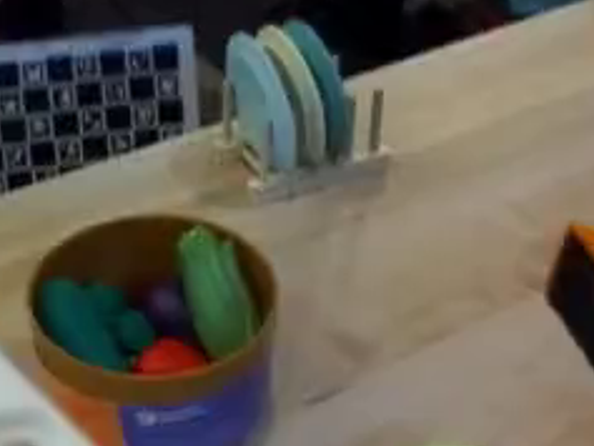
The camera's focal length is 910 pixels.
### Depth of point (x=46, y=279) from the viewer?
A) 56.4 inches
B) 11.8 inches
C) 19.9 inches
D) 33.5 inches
C)

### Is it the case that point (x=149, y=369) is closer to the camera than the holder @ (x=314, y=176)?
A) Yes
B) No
A)

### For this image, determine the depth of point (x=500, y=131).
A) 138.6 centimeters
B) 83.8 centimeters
B)

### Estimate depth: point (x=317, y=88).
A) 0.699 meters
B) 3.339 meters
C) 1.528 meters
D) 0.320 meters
A)

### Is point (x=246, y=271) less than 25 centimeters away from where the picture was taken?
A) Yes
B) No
B)

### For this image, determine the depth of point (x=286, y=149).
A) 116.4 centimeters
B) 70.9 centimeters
B)

